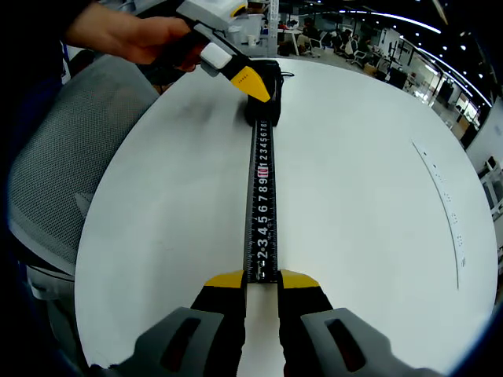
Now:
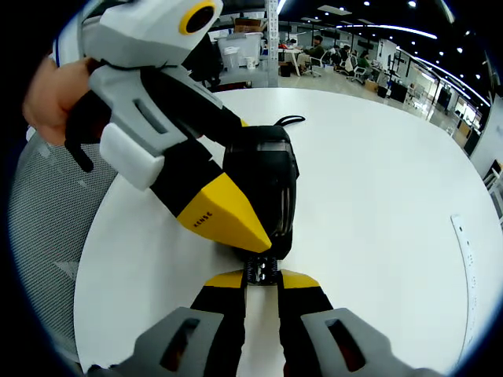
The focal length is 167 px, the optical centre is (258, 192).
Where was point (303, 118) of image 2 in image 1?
[293, 75]
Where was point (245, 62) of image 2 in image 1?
[247, 39]
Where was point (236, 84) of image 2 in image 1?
hidden
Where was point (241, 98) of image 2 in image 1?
hidden
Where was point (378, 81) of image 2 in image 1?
[378, 66]
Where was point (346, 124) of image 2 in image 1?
[325, 81]
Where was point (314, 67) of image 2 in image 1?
[314, 48]
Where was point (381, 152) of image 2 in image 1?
[351, 97]
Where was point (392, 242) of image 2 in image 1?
[353, 135]
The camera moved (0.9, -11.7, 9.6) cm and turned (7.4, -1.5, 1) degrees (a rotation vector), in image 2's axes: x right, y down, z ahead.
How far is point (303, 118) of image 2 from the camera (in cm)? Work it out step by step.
Match in image 1: (293, 75)
Lens distortion: too large to triangulate
Estimated depth ≈ 28.1 cm
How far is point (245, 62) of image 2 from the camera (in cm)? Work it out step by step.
Match in image 1: (247, 39)
Lens distortion: too large to triangulate
Estimated depth ≈ 85.1 cm
